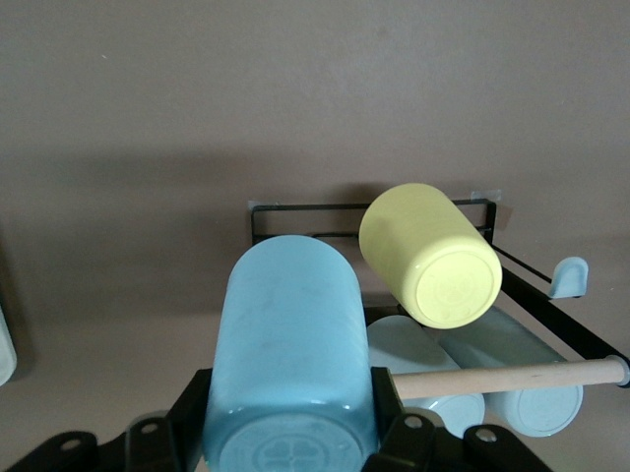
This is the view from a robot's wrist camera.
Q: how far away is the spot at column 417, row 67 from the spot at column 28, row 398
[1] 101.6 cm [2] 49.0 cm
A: [2] 49.0 cm
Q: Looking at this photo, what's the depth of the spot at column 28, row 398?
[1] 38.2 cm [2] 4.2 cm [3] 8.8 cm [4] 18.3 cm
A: [1] 38.2 cm
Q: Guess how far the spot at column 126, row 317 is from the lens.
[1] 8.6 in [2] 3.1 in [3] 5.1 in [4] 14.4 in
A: [4] 14.4 in
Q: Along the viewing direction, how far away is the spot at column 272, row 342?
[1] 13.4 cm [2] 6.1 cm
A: [1] 13.4 cm
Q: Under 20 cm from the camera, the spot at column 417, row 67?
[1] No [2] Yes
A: [1] No
